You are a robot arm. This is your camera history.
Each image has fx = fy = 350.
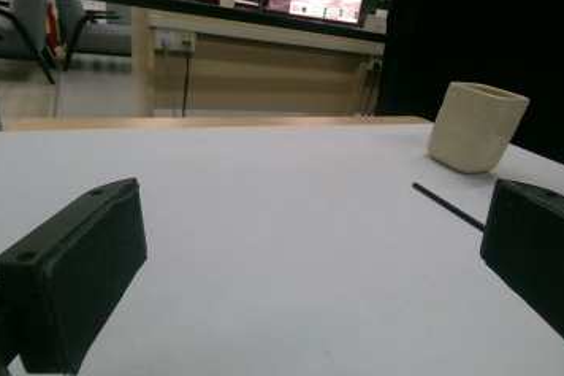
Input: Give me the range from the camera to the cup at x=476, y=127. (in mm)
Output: 438 mm
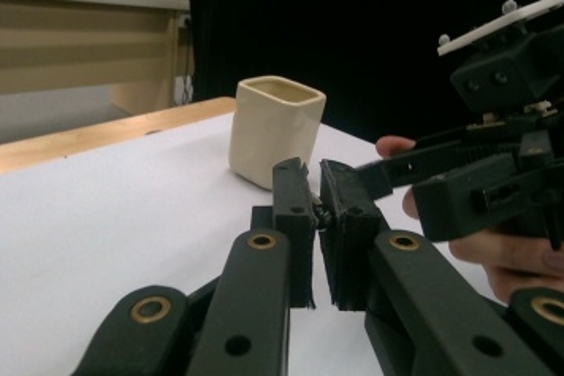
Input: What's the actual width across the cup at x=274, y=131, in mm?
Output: 94 mm
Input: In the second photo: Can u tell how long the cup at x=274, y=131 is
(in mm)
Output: 132 mm
